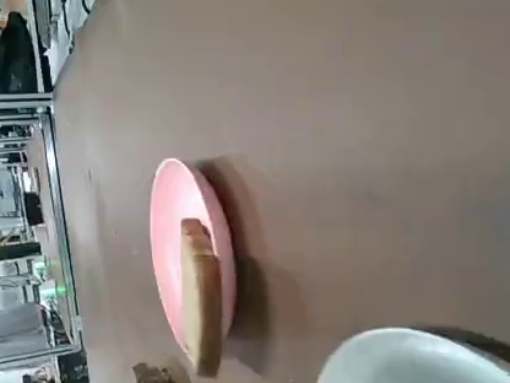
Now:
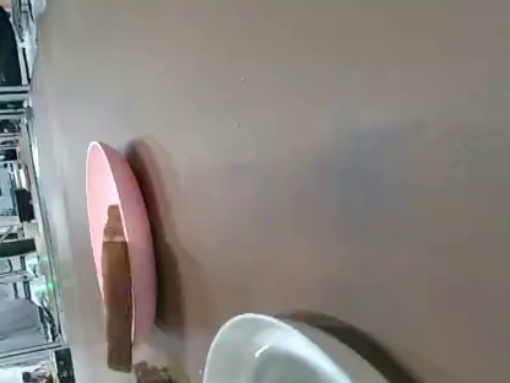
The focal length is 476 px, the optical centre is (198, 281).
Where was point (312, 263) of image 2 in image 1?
[454, 285]
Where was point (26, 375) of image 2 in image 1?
[26, 377]
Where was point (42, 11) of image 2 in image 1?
[81, 23]
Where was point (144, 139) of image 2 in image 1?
[227, 157]
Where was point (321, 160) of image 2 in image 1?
[476, 197]
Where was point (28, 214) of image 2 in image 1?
[36, 217]
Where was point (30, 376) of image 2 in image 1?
[30, 378]
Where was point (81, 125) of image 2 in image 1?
[131, 138]
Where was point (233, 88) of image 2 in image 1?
[363, 125]
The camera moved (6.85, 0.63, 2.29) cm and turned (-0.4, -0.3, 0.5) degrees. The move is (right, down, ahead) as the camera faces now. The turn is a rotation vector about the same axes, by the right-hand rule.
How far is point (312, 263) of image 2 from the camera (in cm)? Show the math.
Same point in image 1: (454, 285)
Lens distortion: small
Without the rotation = (454, 285) rotated by (0.4, 0.3, -0.5) degrees = (457, 279)
Disparity in x = 457 - 312 = 145 px
Pixels from centre = 457 - 198 = 259 px
Depth = (focal length * move right - pixels from centre * move ahead) / disparity = (476 * 6.85 - 259 * 2.29) / 145 = (3260.6 - 593.11) / 145 = 2667.49 / 145 = 18.4 cm
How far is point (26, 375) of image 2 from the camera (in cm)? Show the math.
Same point in image 1: (26, 377)
Lens distortion: small
Without the rotation = (26, 377) rotated by (0.4, 0.3, -0.5) degrees = (30, 375)
Disparity in x = 30 - 26 = 4 px, too small to triangulate
Depth: about 707.3 cm
